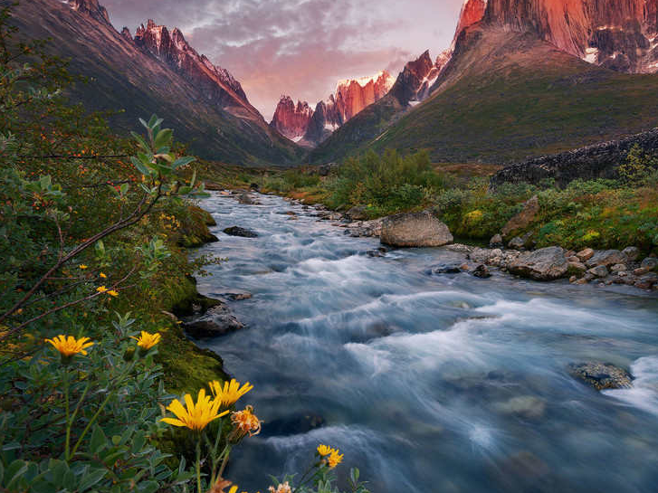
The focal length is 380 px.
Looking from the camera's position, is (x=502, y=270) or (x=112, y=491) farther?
(x=502, y=270)

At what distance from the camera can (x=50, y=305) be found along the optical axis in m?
2.79

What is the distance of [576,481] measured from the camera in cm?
383

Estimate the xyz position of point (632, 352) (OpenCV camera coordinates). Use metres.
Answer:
(5.20, 1.77, 6.05)

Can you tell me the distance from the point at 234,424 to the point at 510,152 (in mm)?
67062

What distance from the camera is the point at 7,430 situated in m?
1.69

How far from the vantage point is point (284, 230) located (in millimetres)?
19205

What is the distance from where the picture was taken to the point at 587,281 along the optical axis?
9.62 metres

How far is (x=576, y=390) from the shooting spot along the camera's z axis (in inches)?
206

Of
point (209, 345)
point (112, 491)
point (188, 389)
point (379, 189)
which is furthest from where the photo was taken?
point (379, 189)

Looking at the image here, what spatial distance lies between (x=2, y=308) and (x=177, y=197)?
1471 mm

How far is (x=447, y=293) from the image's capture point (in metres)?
9.74

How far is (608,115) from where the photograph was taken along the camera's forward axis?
2458 inches

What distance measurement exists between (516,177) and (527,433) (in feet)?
57.6

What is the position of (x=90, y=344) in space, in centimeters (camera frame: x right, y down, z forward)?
(-122, 49, 217)

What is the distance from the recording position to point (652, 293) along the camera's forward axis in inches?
325

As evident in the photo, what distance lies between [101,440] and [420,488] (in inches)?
148

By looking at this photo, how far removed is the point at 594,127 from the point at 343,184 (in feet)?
192

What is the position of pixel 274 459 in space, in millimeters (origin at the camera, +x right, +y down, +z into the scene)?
(-545, 2324, 4482)

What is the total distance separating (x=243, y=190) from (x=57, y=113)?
47.0 metres

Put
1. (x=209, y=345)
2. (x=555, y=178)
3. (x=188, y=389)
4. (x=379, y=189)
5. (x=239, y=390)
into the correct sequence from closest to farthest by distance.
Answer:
(x=239, y=390) → (x=188, y=389) → (x=209, y=345) → (x=555, y=178) → (x=379, y=189)

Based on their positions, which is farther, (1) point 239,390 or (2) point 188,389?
(2) point 188,389

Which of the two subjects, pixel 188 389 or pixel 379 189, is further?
pixel 379 189
